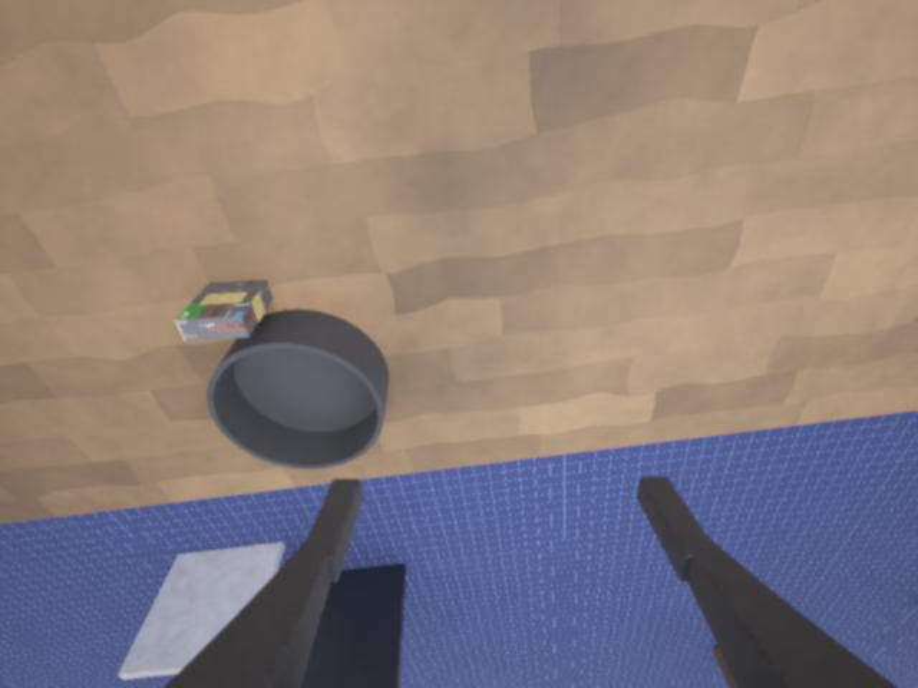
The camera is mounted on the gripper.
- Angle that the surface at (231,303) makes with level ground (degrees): 90°
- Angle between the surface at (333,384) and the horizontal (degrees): 0°
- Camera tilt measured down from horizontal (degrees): 55°
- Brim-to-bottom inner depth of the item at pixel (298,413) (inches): 1.7 inches
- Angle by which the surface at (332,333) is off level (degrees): 90°
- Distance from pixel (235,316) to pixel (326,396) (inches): 5.2 inches
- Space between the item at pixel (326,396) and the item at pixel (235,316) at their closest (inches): 0.5 inches
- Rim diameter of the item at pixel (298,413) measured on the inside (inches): 5.2 inches
